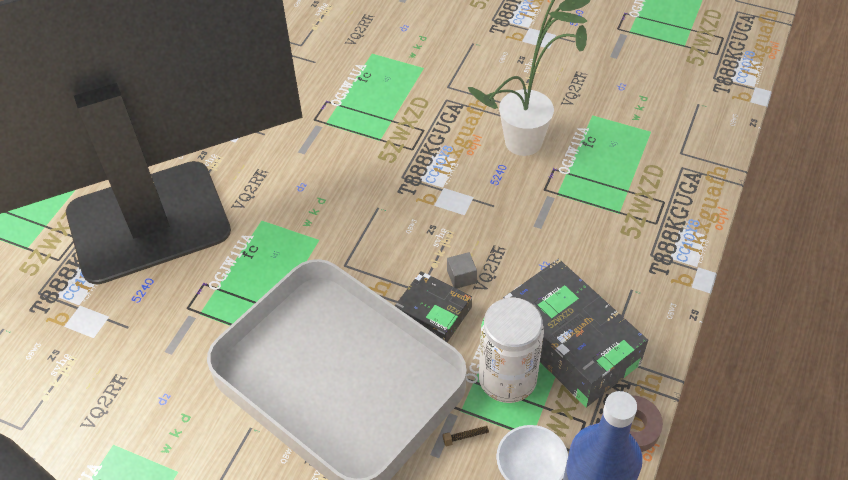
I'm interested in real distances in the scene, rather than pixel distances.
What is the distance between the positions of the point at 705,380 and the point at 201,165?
1.19 metres

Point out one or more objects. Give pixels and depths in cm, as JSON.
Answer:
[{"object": "bowl", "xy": [532, 454], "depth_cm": 122.7}, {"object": "jar", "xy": [510, 349], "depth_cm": 116.7}]

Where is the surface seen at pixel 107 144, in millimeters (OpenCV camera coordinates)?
(-414, -125, 1284)

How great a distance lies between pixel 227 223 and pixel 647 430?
2.187 feet

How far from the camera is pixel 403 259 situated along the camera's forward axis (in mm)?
1417

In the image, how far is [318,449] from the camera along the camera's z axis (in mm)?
1238

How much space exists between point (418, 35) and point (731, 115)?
1.780ft

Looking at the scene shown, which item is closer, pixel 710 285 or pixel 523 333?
pixel 523 333

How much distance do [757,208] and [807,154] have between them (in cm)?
23.6

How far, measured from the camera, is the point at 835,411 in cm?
205.0

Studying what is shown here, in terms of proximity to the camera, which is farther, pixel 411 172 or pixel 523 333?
pixel 411 172

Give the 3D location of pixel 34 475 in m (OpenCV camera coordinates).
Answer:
(-0.285, 0.172, 0.716)

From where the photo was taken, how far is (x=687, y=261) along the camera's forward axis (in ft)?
4.61

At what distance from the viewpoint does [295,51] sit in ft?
5.53

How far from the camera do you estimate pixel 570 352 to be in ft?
4.08

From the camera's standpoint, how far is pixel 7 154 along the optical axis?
1.26 m

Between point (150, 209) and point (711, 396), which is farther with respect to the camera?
point (711, 396)

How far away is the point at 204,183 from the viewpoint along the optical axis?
4.916 feet
